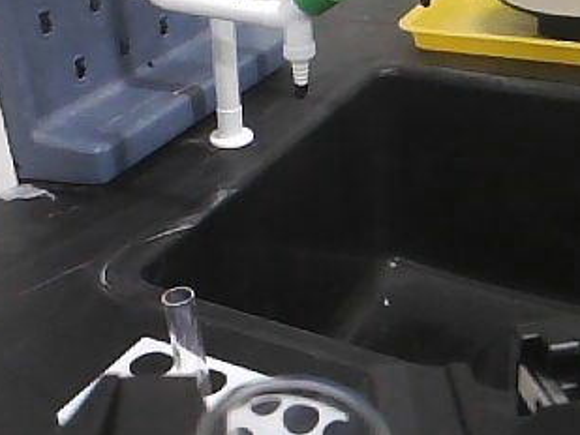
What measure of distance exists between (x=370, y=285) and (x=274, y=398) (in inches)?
38.52

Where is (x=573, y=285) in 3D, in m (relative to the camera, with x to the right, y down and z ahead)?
(0.312, 0.076, 1.020)

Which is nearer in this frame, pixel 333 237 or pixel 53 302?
pixel 53 302

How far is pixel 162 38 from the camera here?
100.1 centimetres

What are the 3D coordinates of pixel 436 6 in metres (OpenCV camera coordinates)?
(0.187, -0.269, 1.177)

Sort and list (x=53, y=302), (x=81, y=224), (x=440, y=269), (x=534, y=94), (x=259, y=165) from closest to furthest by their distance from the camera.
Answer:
1. (x=53, y=302)
2. (x=81, y=224)
3. (x=259, y=165)
4. (x=534, y=94)
5. (x=440, y=269)

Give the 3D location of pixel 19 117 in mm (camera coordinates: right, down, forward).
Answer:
(-245, -91, 835)

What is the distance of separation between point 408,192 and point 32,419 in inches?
24.20

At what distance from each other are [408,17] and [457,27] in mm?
61

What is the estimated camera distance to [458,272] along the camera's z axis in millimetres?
1098

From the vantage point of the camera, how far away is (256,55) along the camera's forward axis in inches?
40.15

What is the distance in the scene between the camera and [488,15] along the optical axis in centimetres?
115.9

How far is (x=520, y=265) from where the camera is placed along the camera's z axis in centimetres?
104.7

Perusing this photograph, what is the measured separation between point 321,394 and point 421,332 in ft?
2.983

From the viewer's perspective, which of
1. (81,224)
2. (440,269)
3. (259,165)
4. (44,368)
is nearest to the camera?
(44,368)

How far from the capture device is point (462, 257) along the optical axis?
3.572 feet

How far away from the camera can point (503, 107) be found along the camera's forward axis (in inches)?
39.15

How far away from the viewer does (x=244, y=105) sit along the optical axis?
996 millimetres

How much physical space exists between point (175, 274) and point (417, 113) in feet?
1.345

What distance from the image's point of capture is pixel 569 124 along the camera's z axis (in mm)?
958

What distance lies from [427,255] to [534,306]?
0.469 ft

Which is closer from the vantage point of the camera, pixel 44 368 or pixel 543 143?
pixel 44 368

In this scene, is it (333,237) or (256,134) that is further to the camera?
(333,237)
